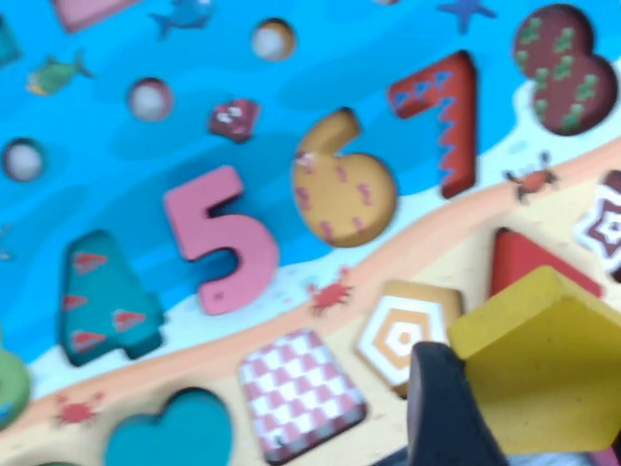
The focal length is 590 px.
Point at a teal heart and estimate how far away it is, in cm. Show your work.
Location: (190, 432)
Edge pixels: (116, 427), (231, 427)
Size in the image = 231 - 116 = 115 px
Actual size ≈ 3.2 cm
Distance from the camera = focal length · actual size / size in the image = 590 · 3.2 / 115 = 16.4 cm
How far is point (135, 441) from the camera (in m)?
0.166
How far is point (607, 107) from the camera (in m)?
0.179
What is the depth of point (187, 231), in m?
0.163
